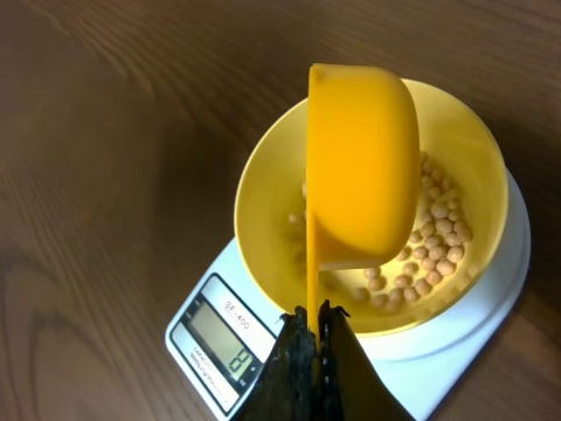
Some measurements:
Question: At what distance from the camera does the spot at pixel (436, 142) appear? Reply in plain English.
Answer: Around 17.3 cm.

Question: Can you see whether the spot at pixel (189, 229) or the spot at pixel (366, 77) is farther from the camera? Reply in plain English.
Answer: The spot at pixel (189, 229) is the farther one.

Question: Along the viewing direction, how far away is the spot at pixel (91, 145)? Reply in plain English.
Answer: 39.7 cm, roughly.

Question: Find the distance between the spot at pixel (270, 333) and the camera. Reply in plain English.
Answer: 22.2 cm, roughly.

Question: Estimate the distance from the camera to the spot at pixel (499, 64). Reply in plain English.
Answer: Roughly 24.5 cm.

Question: What's the camera's distance to the spot at pixel (172, 187)? Reply in plain English.
Answer: About 32.9 cm.

